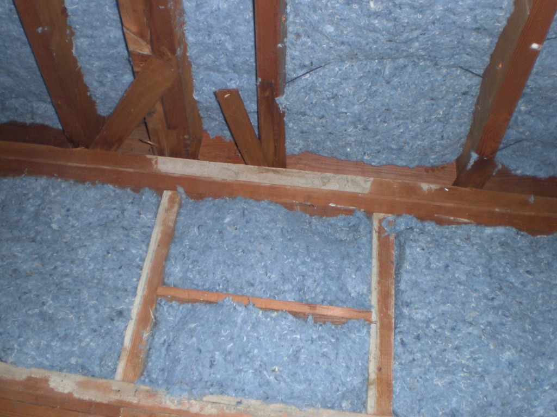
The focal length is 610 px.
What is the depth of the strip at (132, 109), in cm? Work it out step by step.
Endpoints: (168, 59), (102, 150)
Actual size ≈ 21.0 cm
Apparent size = √((168 - 102)² + (150 - 59)²) = 112 px
Depth = focal length · actual size / apparent size = 610 · 21.0 / 112 = 114.4 cm
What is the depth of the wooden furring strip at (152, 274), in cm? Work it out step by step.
Endpoints: (172, 190), (126, 382)
Actual size ≈ 35.8 cm
Apparent size = √((172 - 126)² + (382 - 190)²) = 197 px
Depth = focal length · actual size / apparent size = 610 · 35.8 / 197 = 110.9 cm
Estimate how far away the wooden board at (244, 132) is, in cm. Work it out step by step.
Endpoints: (225, 89), (257, 166)
Actual size ≈ 15.7 cm
Apparent size = √((257 - 225)² + (166 - 89)²) = 83 px
Depth = focal length · actual size / apparent size = 610 · 15.7 / 83 = 115.4 cm
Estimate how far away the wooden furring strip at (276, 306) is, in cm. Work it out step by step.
Endpoints: (157, 291), (371, 318)
Actual size ≈ 37.9 cm
Apparent size = √((371 - 157)² + (318 - 291)²) = 216 px
Depth = focal length · actual size / apparent size = 610 · 37.9 / 216 = 107.0 cm
